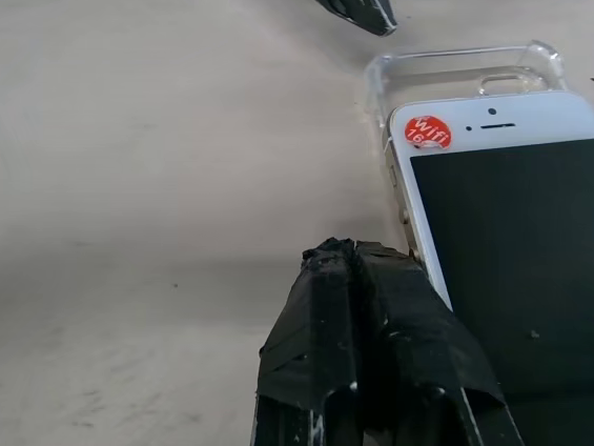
The range from the camera to the surface at [301, 190] is 4.1 inches.
Measured from the camera, the surface at [124, 298] is 3.6 inches away.
The surface at [158, 211] has a depth from the camera of 4.0 inches.
